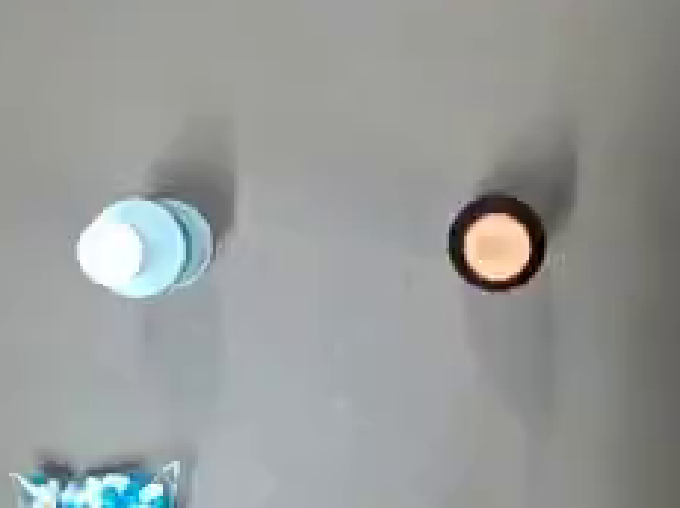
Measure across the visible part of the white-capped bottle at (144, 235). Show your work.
Physical span ≈ 4.7 cm
Opposite edges: (144, 199), (144, 299)
Apparent span = 299 − 199 = 100 px
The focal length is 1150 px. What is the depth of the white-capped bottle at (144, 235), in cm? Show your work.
Distance from the camera = focal length × physical span / apparent span = 1150 × 4.7 / 100 = 54.0 cm
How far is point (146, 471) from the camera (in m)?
0.609
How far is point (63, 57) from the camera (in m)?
0.593
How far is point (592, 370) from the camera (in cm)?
59.5
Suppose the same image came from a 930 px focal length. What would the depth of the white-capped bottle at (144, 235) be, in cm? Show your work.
Distance from the camera = focal length × physical span / apparent span = 930 × 4.7 / 100 = 43.7 cm
